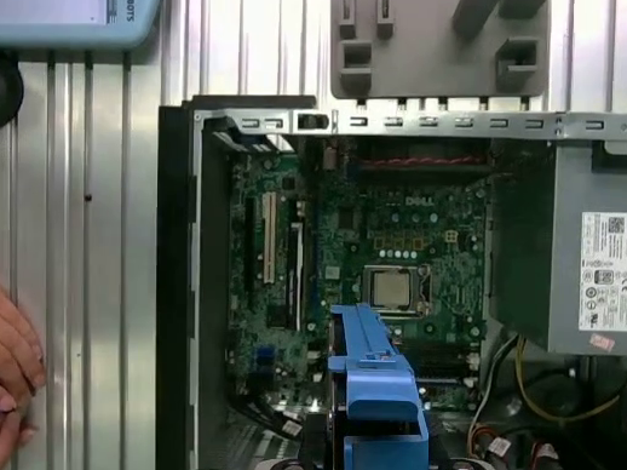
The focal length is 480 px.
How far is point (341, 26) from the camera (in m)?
0.444
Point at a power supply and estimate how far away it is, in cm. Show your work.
Position in the image: (602, 259)
Edge pixels: (595, 354), (599, 144)
Span in the image = √((599 − 595)² + (354 − 144)²) = 210 px
Real span ≈ 13.8 cm
Depth = focal length × real span / span in the image = 480 × 13.8 / 210 = 31.5 cm
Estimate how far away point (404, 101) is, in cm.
47.2
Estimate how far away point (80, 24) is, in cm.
45.1
